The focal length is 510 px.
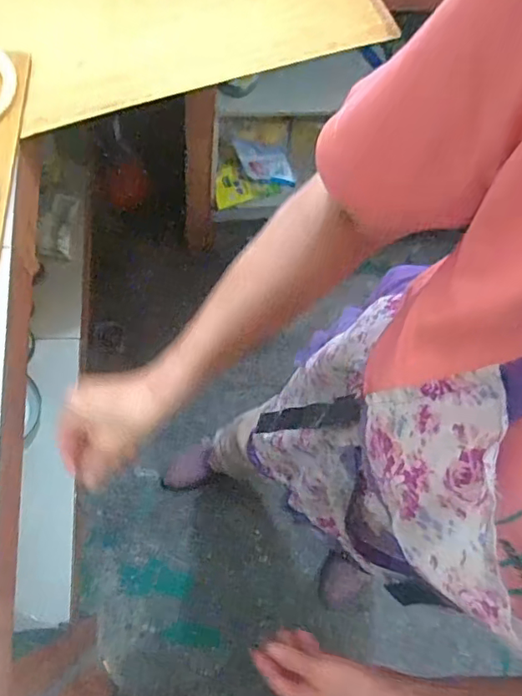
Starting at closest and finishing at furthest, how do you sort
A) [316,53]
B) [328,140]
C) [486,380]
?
1. [486,380]
2. [328,140]
3. [316,53]

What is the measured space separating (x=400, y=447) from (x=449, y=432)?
0.123ft

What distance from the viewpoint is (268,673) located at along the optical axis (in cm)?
48.1

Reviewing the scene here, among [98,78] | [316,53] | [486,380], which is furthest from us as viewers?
[316,53]

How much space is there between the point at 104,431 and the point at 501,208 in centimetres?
31.2

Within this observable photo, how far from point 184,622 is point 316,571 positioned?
1.210 ft

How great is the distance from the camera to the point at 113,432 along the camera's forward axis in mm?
408

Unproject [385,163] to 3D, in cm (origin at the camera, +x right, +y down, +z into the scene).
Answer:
(5.6, -8.2, 29.2)

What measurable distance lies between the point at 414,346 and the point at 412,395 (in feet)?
0.10

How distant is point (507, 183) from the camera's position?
22.7 cm

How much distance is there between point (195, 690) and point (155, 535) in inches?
15.56

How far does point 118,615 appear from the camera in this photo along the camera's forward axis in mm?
1130

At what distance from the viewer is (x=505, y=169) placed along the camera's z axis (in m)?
0.23

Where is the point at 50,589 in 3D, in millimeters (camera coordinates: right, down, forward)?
(-419, 486, 881)

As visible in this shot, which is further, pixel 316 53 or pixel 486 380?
pixel 316 53

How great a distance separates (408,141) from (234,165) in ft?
4.06

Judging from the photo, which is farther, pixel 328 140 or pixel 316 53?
pixel 316 53

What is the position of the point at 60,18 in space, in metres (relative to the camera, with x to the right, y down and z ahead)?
(-0.312, -0.460, 0.839)

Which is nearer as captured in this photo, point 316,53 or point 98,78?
point 98,78

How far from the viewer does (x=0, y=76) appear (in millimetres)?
805

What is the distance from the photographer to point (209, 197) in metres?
1.48

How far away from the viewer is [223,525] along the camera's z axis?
130.7 cm

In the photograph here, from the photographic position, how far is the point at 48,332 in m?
1.09
